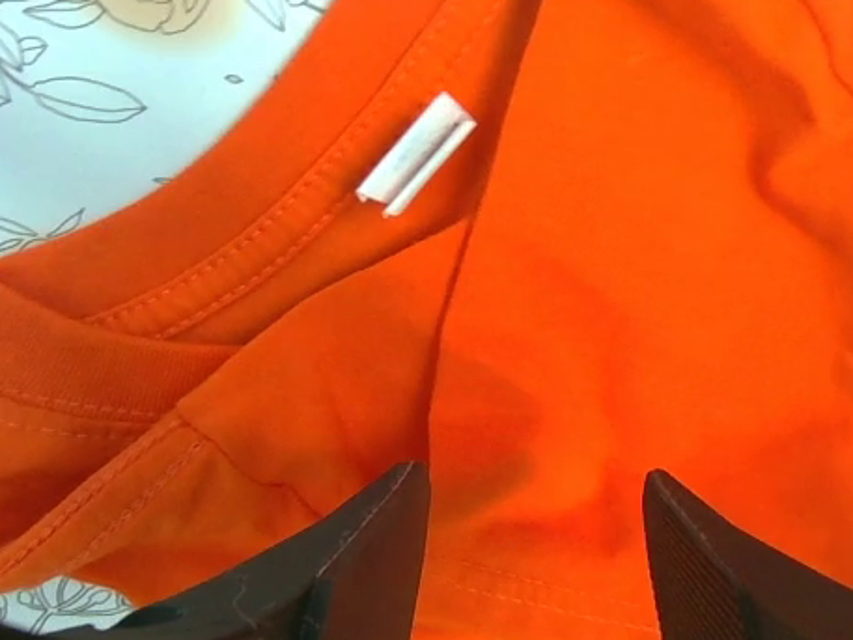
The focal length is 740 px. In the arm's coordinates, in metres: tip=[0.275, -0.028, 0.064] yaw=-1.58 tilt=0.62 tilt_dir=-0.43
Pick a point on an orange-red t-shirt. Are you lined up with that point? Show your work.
Orange-red t-shirt: at (743, 249)
Spot straight below the gripper: (491, 426)
Error right in the picture ≈ 0.068 m
Error up in the picture ≈ 0.041 m
Picture right, in the arm's axes = (cos(yaw), sin(yaw)) = (cos(-1.58), sin(-1.58)) = (-0.009, -1.000)
Picture up, in the arm's axes = (-sin(yaw), cos(yaw)) = (1.000, -0.009)
Move = error right · picture right + error up · picture up = 0.068 · (-0.009, -1.000) + 0.041 · (1.000, -0.009) = (0.040, -0.068) m
Goal = tip + move = (0.275, -0.028) + (0.040, -0.068) = (0.315, -0.096) m
Distance to move = √(0.040² + (-0.068)²) = 0.079 m
Lined up (within 0.02 m)? 0.079 ≥ 0.02, so no
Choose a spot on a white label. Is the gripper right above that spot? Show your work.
White label: at (445, 124)
Spot straight below the gripper: (491, 426)
Error right in the picture ≈ -0.010 m
Error up in the picture ≈ 0.070 m
Picture right, in the arm's axes = (cos(yaw), sin(yaw)) = (cos(-1.58), sin(-1.58)) = (-0.009, -1.000)
Picture up, in the arm's axes = (-sin(yaw), cos(yaw)) = (1.000, -0.009)
Move = error right · picture right + error up · picture up = -0.010 · (-0.009, -1.000) + 0.070 · (1.000, -0.009) = (0.070, 0.009) m
Goal = tip + move = (0.275, -0.028) + (0.070, 0.009) = (0.345, -0.019) m
Distance to move = √(0.070² + 0.009²) = 0.071 m
Lined up (within 0.02 m)? 0.071 ≥ 0.02, so no
